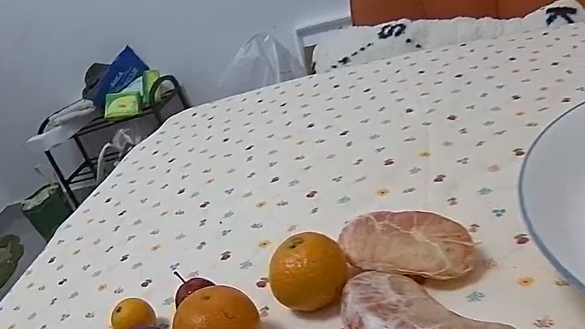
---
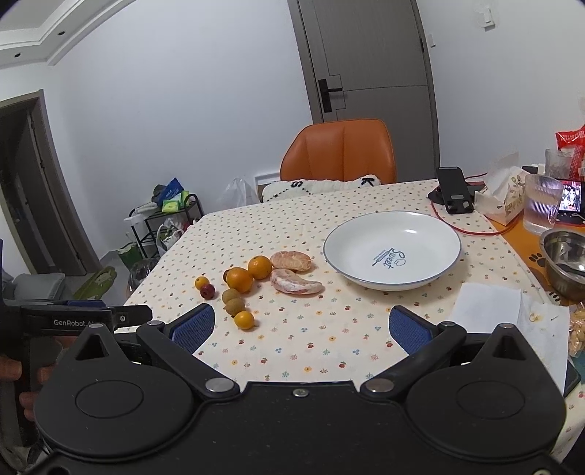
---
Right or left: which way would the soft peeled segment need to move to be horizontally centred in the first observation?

Left.

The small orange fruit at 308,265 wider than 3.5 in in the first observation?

No.

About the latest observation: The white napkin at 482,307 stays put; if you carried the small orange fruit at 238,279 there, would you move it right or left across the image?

Right.

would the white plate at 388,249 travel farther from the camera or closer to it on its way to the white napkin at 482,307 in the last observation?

Closer.

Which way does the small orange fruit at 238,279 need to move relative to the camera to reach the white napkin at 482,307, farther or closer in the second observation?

Closer.

